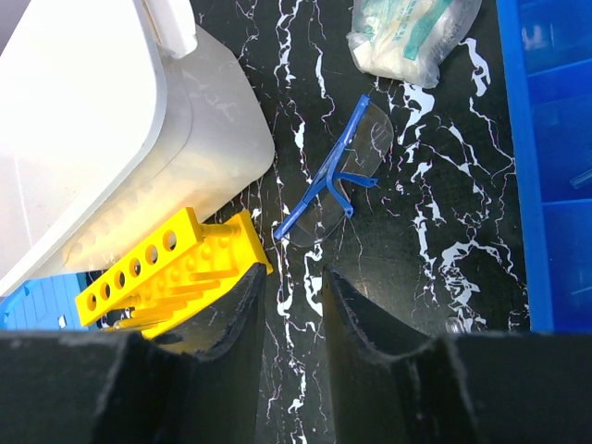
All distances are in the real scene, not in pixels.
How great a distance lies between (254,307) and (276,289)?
29.6 centimetres

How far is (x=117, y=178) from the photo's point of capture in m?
0.268

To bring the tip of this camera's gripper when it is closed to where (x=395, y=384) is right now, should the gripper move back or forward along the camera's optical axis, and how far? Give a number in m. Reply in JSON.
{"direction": "back", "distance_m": 0.099}

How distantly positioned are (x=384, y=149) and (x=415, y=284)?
12.7cm

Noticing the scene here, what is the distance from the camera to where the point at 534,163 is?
0.664ft

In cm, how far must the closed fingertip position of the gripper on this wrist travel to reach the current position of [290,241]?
24.1

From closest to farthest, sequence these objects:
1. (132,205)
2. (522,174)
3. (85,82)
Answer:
1. (522,174)
2. (132,205)
3. (85,82)

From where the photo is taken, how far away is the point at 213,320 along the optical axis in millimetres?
87

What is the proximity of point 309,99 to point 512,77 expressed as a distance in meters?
0.215

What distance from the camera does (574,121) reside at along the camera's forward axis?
0.847 feet

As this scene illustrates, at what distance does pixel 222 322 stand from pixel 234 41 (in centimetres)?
44.5

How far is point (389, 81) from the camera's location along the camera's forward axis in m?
0.339

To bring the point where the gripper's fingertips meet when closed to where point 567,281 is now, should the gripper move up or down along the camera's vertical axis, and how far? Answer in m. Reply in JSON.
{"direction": "down", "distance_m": 0.021}

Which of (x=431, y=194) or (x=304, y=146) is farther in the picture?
(x=304, y=146)

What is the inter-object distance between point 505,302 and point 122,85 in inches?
13.09

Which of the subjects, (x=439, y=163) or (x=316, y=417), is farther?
(x=316, y=417)

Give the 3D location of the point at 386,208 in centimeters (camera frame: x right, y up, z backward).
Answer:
(8.0, 1.6, -33.6)

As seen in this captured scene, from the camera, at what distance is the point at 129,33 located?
0.258m

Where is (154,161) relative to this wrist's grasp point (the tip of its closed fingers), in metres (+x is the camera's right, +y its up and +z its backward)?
(-0.113, 0.071, -0.138)

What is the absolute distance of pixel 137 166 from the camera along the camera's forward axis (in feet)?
0.924

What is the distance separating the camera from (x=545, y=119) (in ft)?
0.876

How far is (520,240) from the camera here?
278 mm

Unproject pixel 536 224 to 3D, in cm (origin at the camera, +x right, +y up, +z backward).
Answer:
(13.2, 0.1, -20.0)

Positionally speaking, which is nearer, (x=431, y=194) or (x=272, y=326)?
(x=431, y=194)

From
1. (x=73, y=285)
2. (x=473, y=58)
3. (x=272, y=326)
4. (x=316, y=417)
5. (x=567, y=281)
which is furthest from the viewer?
(x=73, y=285)

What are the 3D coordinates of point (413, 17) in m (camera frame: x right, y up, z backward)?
(0.095, 0.174, -0.299)

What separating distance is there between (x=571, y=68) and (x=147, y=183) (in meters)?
0.316
